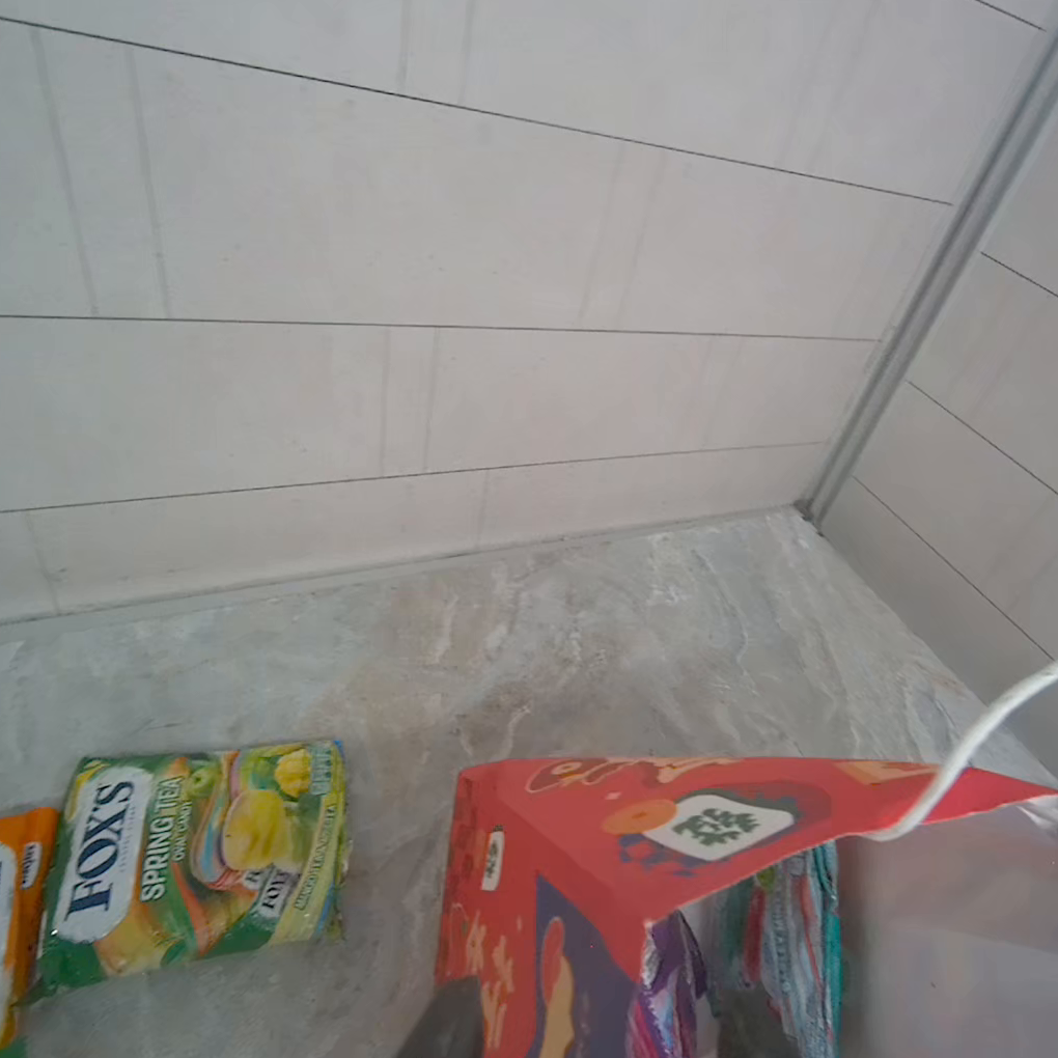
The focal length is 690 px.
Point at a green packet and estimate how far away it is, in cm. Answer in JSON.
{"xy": [199, 866], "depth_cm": 36.2}
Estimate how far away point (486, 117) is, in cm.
44.0
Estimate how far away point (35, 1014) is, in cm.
33.2
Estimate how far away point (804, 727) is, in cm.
59.3
